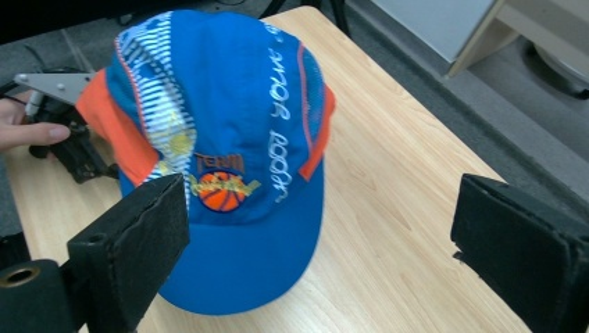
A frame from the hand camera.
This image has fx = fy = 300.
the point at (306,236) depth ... 9.6 inches
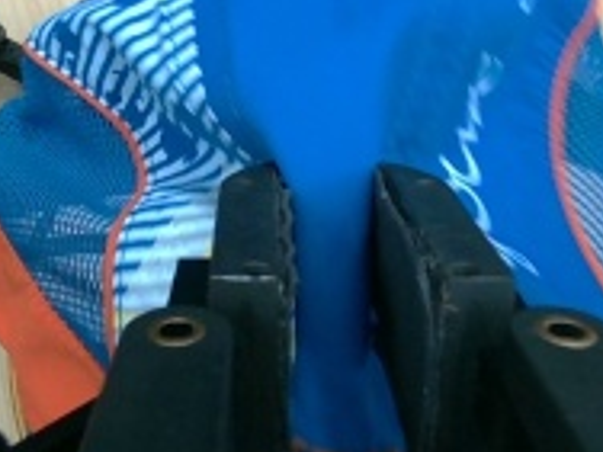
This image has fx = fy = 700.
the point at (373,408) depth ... 3.9 inches
